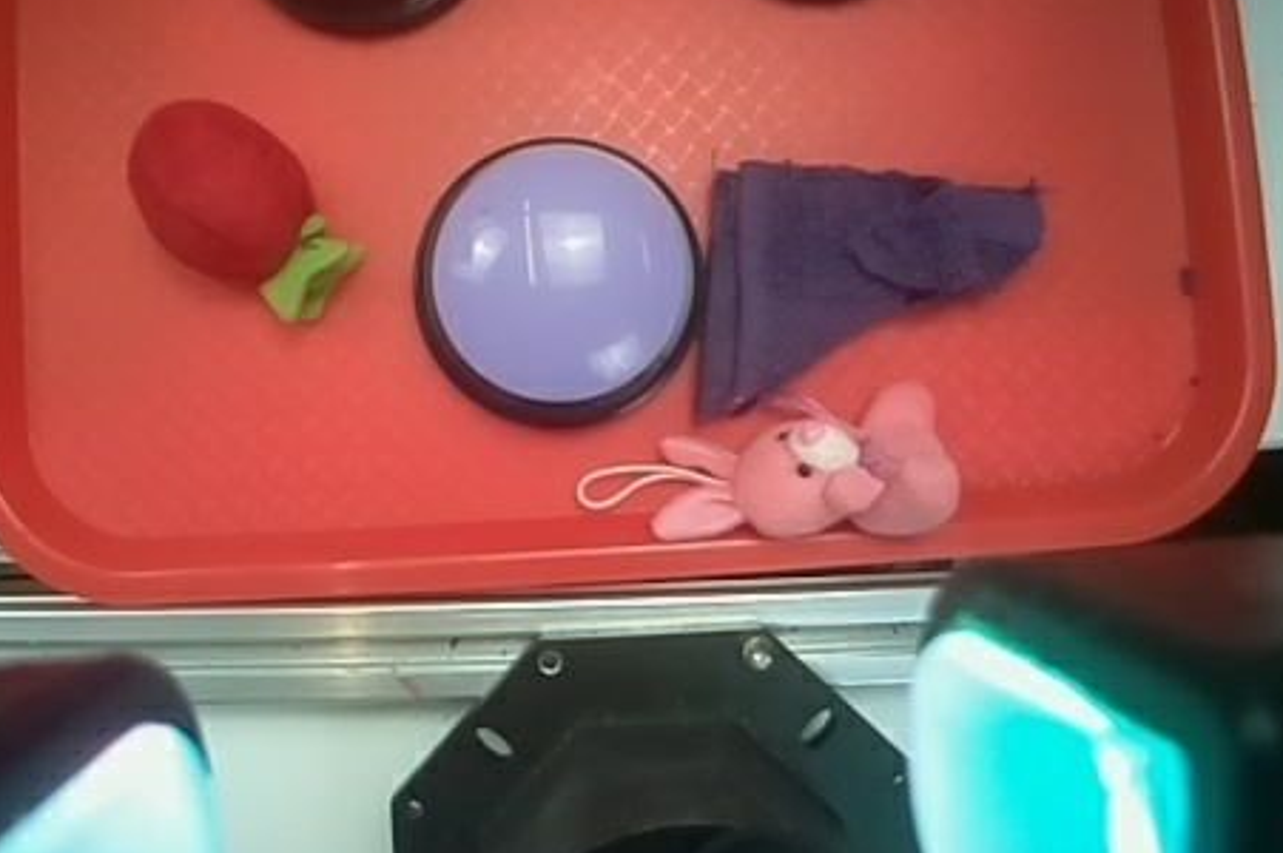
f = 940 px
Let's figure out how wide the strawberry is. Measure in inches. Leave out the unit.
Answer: 1.7
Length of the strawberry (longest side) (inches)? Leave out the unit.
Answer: 2.7
